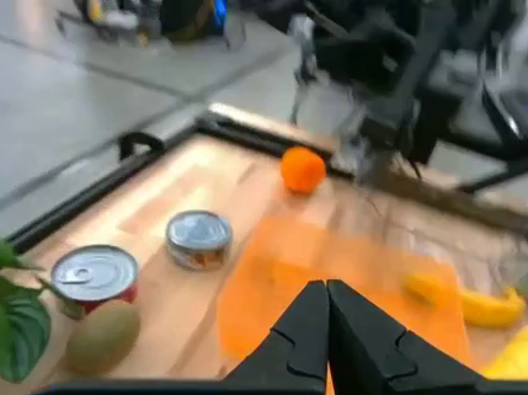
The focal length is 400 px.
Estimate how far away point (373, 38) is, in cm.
39.1
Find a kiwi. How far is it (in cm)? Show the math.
Location: (102, 340)
Opposite edges: (84, 318), (124, 357)
Apparent size = √((124 - 84)² + (357 - 318)²) = 56 px
True size ≈ 5.1 cm
Depth = focal length × true size / apparent size = 400 × 5.1 / 56 = 36.4 cm
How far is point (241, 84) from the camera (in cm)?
357.1
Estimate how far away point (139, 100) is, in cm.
288.2
